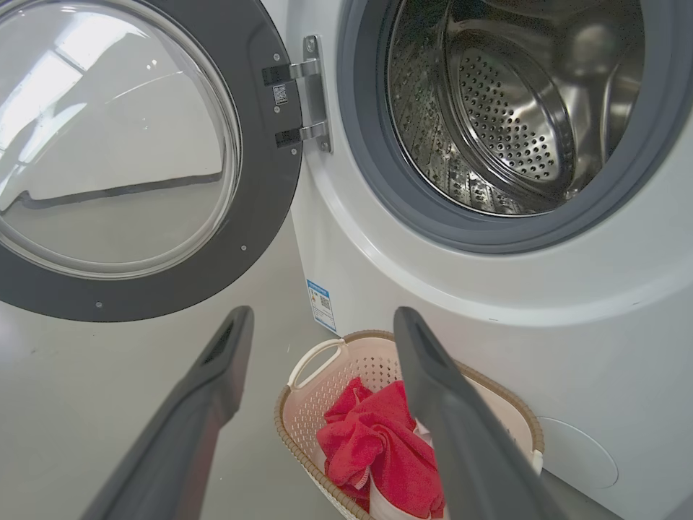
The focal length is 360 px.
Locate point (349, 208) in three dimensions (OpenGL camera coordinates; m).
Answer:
(0.002, 0.077, -0.547)

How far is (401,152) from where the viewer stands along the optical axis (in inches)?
21.46

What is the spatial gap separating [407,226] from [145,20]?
1.214 ft

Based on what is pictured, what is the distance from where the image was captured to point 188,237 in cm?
45.8

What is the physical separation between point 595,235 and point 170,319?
0.889m

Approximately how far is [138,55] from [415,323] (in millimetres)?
408

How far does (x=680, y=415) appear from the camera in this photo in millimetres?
327

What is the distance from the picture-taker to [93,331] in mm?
841

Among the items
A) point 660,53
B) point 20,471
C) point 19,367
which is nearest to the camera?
point 660,53

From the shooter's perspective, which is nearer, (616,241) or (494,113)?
(616,241)

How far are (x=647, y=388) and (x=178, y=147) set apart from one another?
0.539 m

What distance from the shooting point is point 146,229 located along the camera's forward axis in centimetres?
41.4

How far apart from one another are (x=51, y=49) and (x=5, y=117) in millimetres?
77

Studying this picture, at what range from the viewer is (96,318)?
44.2 centimetres

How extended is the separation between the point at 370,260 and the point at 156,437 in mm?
486

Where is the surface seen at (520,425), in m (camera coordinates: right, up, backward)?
(0.207, -0.199, -0.426)

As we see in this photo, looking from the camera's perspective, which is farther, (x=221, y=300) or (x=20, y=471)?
(x=221, y=300)

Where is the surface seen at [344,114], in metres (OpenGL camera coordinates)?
(-0.004, 0.187, -0.474)

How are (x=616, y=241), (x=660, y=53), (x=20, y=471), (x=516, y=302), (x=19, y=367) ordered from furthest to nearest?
(x=19, y=367), (x=20, y=471), (x=516, y=302), (x=616, y=241), (x=660, y=53)

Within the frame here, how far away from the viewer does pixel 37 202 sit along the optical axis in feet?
1.088

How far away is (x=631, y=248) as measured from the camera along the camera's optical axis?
317 mm

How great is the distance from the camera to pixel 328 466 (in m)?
0.424
